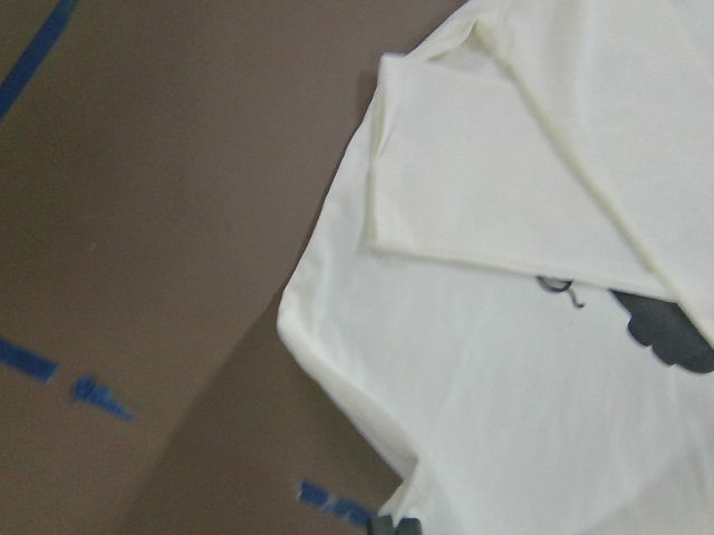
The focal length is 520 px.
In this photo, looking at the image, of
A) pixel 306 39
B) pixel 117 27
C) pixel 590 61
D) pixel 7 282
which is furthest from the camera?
pixel 590 61

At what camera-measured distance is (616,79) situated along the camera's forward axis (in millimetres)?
358

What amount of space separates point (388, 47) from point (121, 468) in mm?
283

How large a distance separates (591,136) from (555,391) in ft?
0.564

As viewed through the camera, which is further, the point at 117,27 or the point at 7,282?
the point at 117,27

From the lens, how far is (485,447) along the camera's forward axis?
315 millimetres

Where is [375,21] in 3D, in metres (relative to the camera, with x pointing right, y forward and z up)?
(0.011, 0.317, 0.152)

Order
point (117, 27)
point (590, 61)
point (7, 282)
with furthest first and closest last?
1. point (590, 61)
2. point (117, 27)
3. point (7, 282)

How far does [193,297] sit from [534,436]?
222mm

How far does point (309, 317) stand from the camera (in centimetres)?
29.0

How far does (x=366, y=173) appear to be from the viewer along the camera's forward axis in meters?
0.310

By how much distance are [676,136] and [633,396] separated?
186 mm

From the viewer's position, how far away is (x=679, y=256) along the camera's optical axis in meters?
0.357

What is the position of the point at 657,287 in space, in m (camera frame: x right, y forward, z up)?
(0.203, 0.350, -0.011)

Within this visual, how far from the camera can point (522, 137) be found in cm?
33.9

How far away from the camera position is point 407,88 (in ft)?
1.050

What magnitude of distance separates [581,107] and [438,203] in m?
0.127

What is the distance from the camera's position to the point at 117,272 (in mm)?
275

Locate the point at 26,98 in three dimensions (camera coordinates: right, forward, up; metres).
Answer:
(-0.172, 0.268, 0.089)

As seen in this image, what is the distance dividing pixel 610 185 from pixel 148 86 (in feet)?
0.963

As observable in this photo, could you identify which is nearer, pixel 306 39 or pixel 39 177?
pixel 39 177

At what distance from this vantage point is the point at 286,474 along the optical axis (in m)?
0.290
